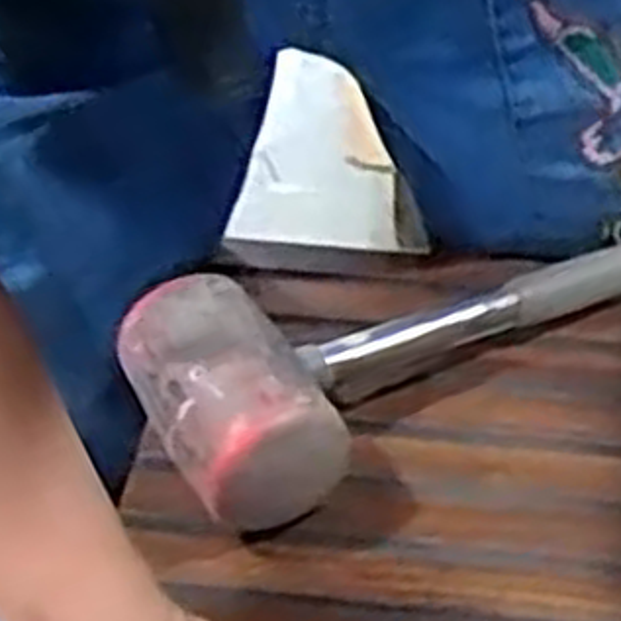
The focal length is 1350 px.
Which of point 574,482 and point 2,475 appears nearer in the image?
point 2,475

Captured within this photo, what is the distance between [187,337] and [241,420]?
5.3cm

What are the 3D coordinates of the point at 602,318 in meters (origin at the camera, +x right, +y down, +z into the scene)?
(0.143, 0.004, 0.655)

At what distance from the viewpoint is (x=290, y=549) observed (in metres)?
0.554

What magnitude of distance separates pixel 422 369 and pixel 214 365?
12.7 centimetres

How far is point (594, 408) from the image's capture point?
1.995 ft

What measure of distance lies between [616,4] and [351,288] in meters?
0.185

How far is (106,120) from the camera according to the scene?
55.6 cm

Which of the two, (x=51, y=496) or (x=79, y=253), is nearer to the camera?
(x=51, y=496)

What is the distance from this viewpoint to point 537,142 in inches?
24.75

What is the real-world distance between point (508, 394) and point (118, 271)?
183 mm

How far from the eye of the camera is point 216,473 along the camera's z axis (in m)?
0.523

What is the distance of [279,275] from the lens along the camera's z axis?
67.3 cm

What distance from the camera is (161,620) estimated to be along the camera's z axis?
422 mm

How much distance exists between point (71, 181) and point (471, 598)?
232mm

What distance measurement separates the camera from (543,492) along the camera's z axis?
0.574m

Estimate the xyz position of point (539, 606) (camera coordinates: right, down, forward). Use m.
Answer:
(0.093, 0.120, 0.539)

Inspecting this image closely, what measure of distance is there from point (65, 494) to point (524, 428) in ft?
0.839

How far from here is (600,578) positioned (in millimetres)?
548

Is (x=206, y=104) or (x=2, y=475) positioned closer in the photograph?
(x=2, y=475)

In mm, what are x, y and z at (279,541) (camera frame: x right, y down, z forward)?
(-13, 96, 557)
